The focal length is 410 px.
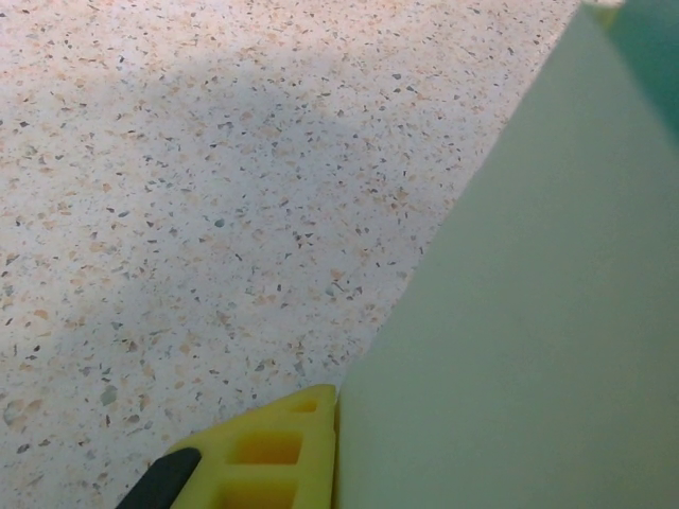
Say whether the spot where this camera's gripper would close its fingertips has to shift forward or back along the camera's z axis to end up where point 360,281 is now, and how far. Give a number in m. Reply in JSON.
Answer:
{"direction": "forward", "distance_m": 0.052}

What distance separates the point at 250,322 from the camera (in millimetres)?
132

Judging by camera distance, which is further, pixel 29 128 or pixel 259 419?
pixel 29 128

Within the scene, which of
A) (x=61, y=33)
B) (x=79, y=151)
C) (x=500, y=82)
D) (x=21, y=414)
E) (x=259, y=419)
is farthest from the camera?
(x=500, y=82)

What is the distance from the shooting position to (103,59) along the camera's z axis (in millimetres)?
166

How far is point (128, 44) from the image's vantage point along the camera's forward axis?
0.564ft

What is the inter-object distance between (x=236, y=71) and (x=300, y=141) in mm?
45

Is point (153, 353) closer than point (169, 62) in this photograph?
Yes

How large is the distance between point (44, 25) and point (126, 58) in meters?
0.036

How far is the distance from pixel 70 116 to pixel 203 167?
0.174ft

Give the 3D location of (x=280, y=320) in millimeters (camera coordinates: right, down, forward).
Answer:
(-19, 22, 134)

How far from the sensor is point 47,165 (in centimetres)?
14.2

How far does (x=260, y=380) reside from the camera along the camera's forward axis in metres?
0.125

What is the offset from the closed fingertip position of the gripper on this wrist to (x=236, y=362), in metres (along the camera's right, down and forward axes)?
(-0.033, -0.001, 0.033)

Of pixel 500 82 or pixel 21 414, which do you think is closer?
pixel 21 414

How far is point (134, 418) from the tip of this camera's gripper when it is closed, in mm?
64

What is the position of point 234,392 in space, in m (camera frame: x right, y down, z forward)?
(-0.031, 0.041, 0.123)

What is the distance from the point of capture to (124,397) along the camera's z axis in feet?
0.383

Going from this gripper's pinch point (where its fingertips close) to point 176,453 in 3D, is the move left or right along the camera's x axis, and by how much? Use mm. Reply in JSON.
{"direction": "left", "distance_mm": 26}

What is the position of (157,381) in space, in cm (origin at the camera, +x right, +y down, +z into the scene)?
(-5.3, 3.7, 12.0)

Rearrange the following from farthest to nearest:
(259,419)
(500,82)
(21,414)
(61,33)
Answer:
(500,82), (61,33), (21,414), (259,419)

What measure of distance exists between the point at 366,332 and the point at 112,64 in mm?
147

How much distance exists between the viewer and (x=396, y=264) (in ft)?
0.493

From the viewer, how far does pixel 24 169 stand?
0.140m

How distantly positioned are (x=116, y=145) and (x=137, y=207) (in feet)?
0.092

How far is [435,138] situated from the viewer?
18.0 cm

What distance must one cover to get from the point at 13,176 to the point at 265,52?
110mm
